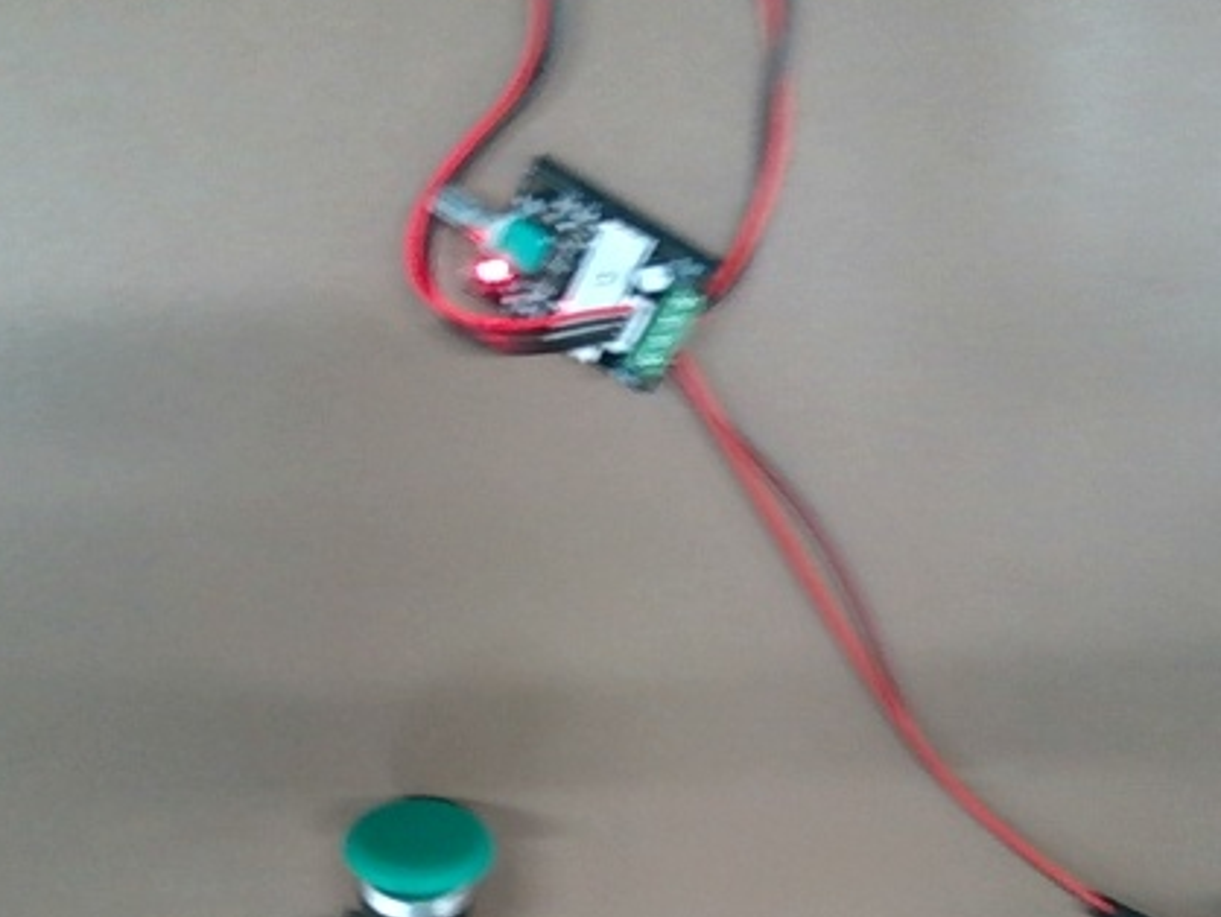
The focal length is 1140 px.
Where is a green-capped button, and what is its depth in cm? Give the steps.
Pixel: (422, 845)
Edges: (346, 849), (492, 849)
Span in pixels = 492 - 346 = 146 px
Real span: about 3.7 cm
Distance from the camera = focal length * real span / span in pixels = 1140 * 3.7 / 146 = 28.9 cm
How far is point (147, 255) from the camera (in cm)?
27.0
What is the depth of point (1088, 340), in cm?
26.7
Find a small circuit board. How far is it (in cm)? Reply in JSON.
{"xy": [614, 258], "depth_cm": 25.6}
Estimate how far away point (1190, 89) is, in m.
0.249
